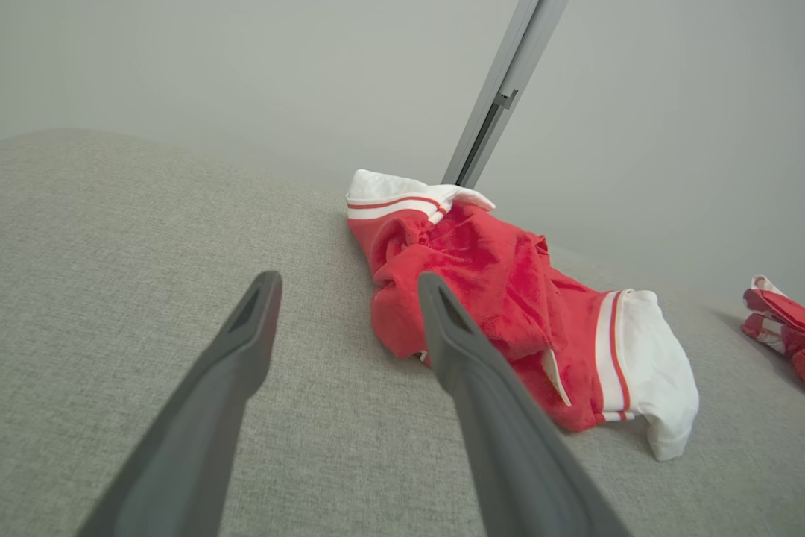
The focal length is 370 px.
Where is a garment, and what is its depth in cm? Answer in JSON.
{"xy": [592, 375], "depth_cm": 23.4}
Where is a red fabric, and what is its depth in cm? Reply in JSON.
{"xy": [530, 306], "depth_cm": 20.5}
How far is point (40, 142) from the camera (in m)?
0.351
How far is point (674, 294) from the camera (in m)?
0.452
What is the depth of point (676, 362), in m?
0.247
